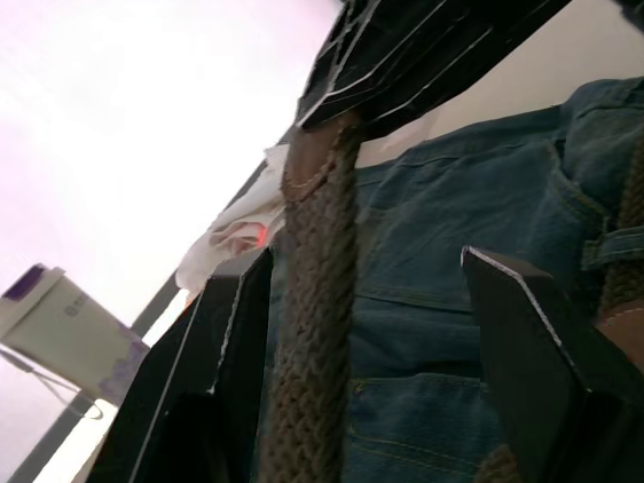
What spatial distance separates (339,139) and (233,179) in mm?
865

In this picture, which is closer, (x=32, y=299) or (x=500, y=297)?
(x=500, y=297)

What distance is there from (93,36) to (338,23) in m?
0.927

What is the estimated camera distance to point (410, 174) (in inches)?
16.00

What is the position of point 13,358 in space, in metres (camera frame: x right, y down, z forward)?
(-0.288, 0.109, 0.423)

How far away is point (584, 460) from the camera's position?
0.200ft

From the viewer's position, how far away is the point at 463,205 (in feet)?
1.022

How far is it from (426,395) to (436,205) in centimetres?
16.6

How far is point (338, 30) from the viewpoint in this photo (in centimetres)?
11.9

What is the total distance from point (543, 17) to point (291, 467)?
0.374ft

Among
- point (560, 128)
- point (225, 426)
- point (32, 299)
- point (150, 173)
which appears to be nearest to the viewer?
point (225, 426)

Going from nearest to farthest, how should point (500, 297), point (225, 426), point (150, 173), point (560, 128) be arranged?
point (225, 426) < point (500, 297) < point (560, 128) < point (150, 173)

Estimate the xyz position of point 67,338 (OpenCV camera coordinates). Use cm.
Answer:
(-24.0, 9.1, 42.7)

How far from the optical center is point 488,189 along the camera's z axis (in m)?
0.304

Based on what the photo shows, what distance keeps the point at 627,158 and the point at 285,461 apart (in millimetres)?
196

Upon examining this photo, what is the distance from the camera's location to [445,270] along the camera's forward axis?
10.66 inches

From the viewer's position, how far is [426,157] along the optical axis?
402 millimetres

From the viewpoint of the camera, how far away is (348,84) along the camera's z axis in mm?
114

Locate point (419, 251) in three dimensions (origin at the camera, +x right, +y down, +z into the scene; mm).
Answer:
(66, 6, 307)

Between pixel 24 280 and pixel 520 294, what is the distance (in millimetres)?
468

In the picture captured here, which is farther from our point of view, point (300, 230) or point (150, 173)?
point (150, 173)

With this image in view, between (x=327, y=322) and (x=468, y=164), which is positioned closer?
(x=327, y=322)

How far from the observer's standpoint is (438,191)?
0.347 metres
